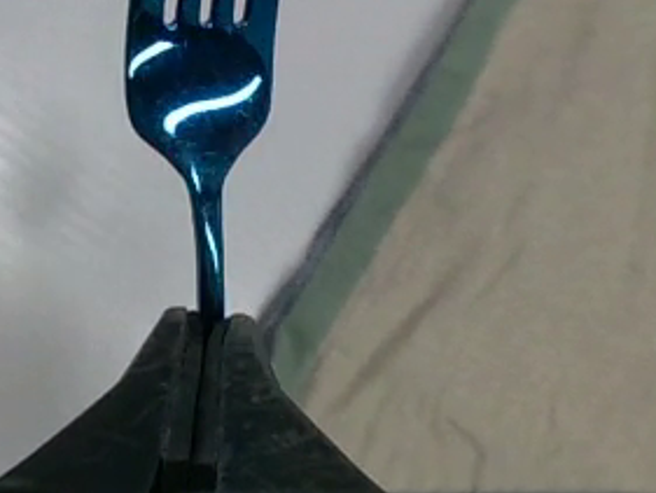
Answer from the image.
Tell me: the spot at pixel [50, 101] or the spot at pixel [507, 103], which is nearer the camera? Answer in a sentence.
Pretty sure it's the spot at pixel [50, 101].

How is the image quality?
Slightly soft and grainy

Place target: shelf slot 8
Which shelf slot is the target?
Slot 8

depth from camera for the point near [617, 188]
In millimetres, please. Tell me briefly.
Approximately 339 millimeters.

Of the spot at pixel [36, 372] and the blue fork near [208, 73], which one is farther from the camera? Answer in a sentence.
The spot at pixel [36, 372] is further away.

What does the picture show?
A dark gripper holds a shiny blue fork upright in the image, above a pale surface beside a beige and green cloth.

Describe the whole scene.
A metallic blue fork is held by its handle between two dark gripper fingers. Behind it is a smooth, pale grey surface on the left, and on the right is a wrinkled beige fabric with a green border.

